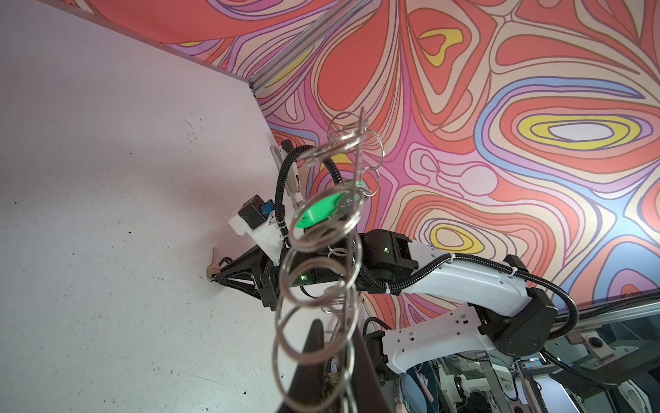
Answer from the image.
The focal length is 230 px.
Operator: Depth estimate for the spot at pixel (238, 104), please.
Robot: About 63.3 cm
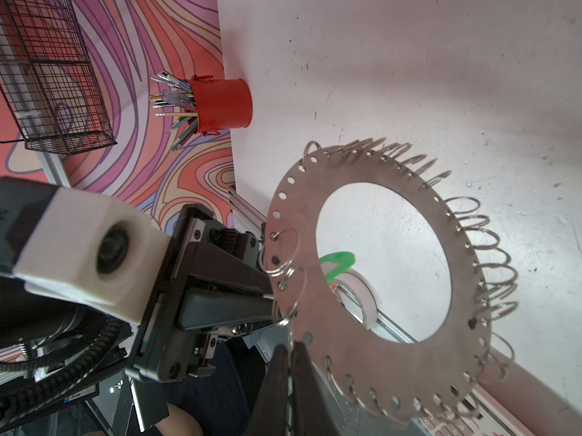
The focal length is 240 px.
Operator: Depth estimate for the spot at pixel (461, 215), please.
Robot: About 24.0 cm
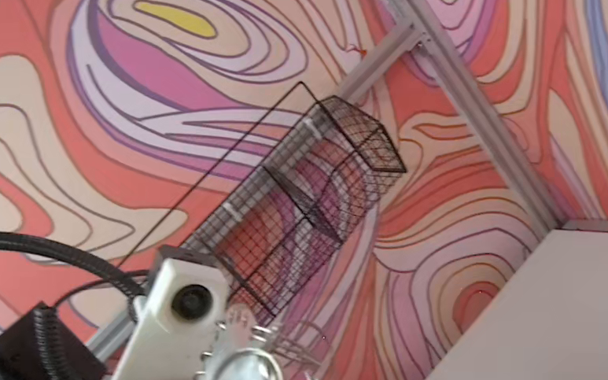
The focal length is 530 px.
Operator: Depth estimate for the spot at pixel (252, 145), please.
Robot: About 77.0 cm
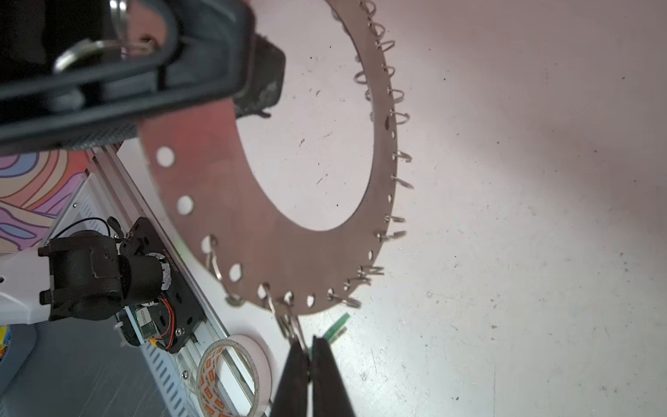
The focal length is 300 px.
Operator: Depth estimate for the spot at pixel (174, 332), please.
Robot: About 40.1 cm
